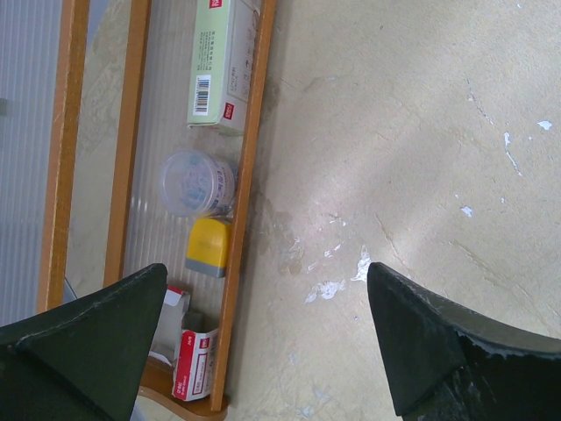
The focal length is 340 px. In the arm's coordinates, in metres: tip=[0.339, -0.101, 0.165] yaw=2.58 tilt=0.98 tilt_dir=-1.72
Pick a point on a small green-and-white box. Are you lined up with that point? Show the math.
Small green-and-white box: at (226, 22)
Going straight down, the gripper lands at: (366, 250)
Error right in the picture ~ -0.088 m
Error up in the picture ~ 0.180 m
Picture right, in the arm's axes = (cos(yaw), sin(yaw)) = (cos(2.58), sin(2.58)) = (-0.846, 0.533)
Picture up, in the arm's axes = (-sin(yaw), cos(yaw)) = (-0.533, -0.846)
Move = error right * picture right + error up * picture up = -0.088 * (-0.846, 0.533) + 0.180 * (-0.533, -0.846) = (-0.021, -0.199) m
New position = tip + move = (0.339, -0.101) + (-0.021, -0.199) = (0.318, -0.300) m
Length of the move = sqrt((-0.021)**2 + (-0.199)**2) = 0.200 m
Lined up (within 0.02 m)? 0.200 >= 0.02, so no
